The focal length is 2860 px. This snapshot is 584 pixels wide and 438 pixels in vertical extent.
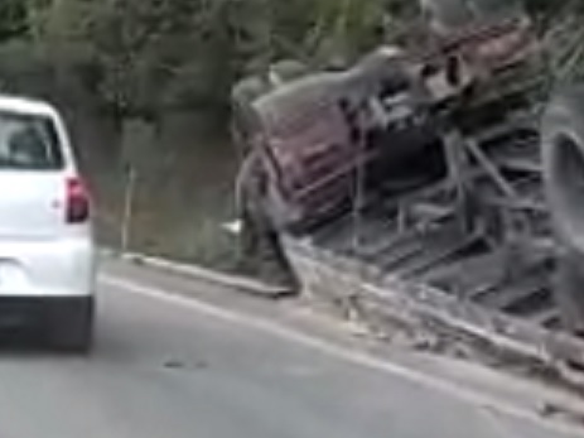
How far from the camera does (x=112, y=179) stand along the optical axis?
37899 millimetres

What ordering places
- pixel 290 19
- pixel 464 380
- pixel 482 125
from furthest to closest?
pixel 290 19
pixel 482 125
pixel 464 380

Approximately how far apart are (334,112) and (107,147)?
19571 mm

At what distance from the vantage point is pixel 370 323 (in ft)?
62.9

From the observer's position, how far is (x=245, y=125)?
938 inches

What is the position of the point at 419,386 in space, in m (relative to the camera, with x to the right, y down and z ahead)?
(0.71, 0.93, 15.93)

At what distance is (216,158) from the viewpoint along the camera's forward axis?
36314 millimetres

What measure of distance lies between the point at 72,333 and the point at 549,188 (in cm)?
315

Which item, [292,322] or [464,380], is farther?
[292,322]

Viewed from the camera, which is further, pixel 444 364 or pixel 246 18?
pixel 246 18

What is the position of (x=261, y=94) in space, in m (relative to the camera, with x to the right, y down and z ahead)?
(-0.24, -0.98, 22.53)

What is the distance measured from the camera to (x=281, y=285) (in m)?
22.8

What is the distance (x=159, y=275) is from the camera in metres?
25.5

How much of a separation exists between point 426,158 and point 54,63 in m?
22.0

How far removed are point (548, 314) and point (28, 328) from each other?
3.11m

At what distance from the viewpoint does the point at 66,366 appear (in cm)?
1673

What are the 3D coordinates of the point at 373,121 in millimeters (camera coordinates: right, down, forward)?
(586, -695, 20456)

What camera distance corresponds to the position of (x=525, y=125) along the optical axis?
63.3ft

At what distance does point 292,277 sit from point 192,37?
16.4m

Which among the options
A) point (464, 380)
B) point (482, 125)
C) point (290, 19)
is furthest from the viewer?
point (290, 19)

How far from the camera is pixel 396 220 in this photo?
2020 cm

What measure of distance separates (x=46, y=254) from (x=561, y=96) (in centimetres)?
323
